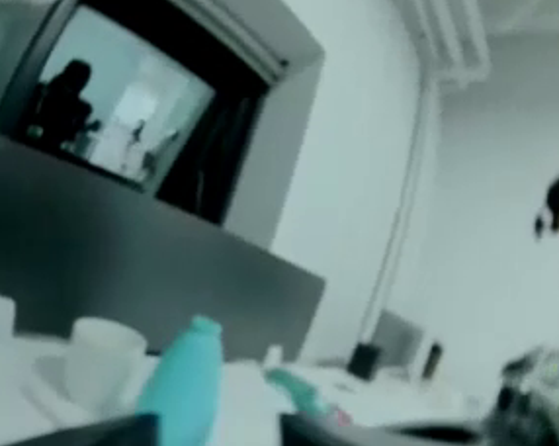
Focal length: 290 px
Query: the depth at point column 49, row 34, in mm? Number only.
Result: 574
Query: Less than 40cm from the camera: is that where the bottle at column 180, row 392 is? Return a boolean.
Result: True
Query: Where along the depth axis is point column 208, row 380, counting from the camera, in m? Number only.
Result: 0.210
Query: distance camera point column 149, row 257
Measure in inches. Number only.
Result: 15.7
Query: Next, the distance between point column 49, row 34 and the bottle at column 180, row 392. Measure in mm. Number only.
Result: 901
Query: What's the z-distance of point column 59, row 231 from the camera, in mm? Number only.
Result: 306
